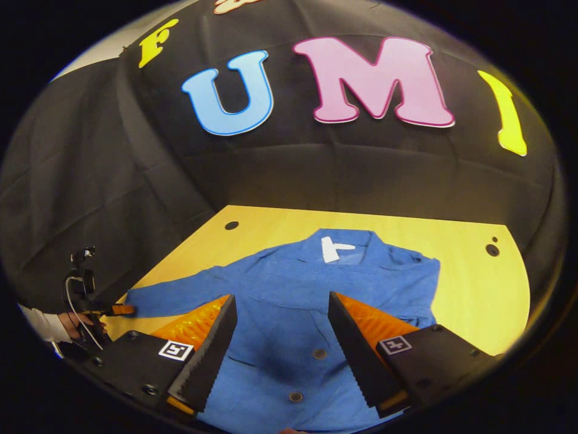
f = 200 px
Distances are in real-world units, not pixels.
<question>Give an estimate of the distance between the point at (x=153, y=232) and the point at (x=127, y=227).</question>
<answer>~15.4 cm</answer>
<question>Tell me if the point at (x=400, y=129) is farther away than the point at (x=127, y=227).</question>
<answer>No</answer>
<question>Which of the point at (x=122, y=274) and the point at (x=383, y=191) is the camera farther from?</question>
<answer>The point at (x=122, y=274)</answer>
<question>Estimate the real-world distance between the point at (x=120, y=186) and the point at (x=383, y=191).</question>
<answer>~102.5 cm</answer>
